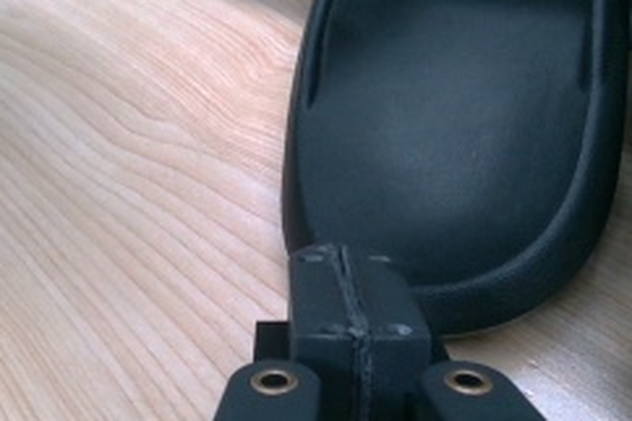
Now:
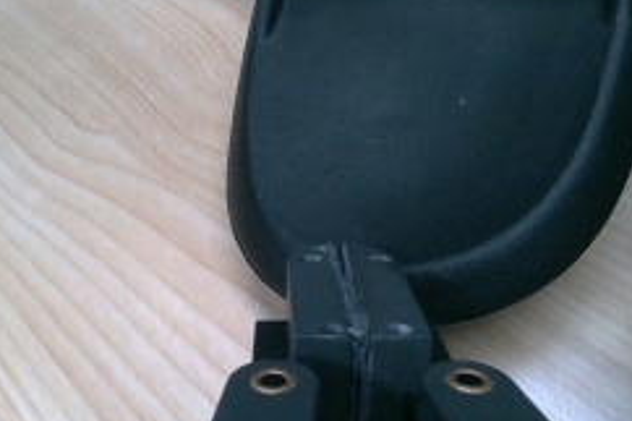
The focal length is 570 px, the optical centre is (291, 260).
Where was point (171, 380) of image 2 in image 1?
[228, 293]
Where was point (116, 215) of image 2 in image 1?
[180, 180]
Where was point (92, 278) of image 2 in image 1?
[163, 225]
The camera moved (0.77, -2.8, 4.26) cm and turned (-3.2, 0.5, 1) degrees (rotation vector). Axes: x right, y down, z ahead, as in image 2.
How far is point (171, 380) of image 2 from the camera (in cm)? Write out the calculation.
In image 1: (228, 293)
Lens distortion: small
Without the rotation = (228, 293) rotated by (3.2, -0.5, -1) degrees = (223, 262)
Shift in y = 262 - 380 = -118 px
Pixels from centre = 262 - 260 = 2 px
Depth = (focal length * move down - pixels from centre * move ahead) / shift = (570 * (-2.8) - 2 * 4.26) / (-118) = (-1596 - 8.52) / (-118) = -1604.52 / (-118) = 13.6 cm
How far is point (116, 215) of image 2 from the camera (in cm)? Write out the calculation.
In image 1: (180, 180)
Lens distortion: small
Without the rotation = (180, 180) rotated by (3.2, -0.5, -1) degrees = (172, 149)
Shift in y = 149 - 215 = -66 px
Pixels from centre = 149 - 260 = -111 px
Depth = (focal length * move down - pixels from centre * move ahead) / shift = (570 * (-2.8) - (-111) * 4.26) / (-66) = (-1596 - (-472.86)) / (-66) = -1123.14 / (-66) = 17.0 cm
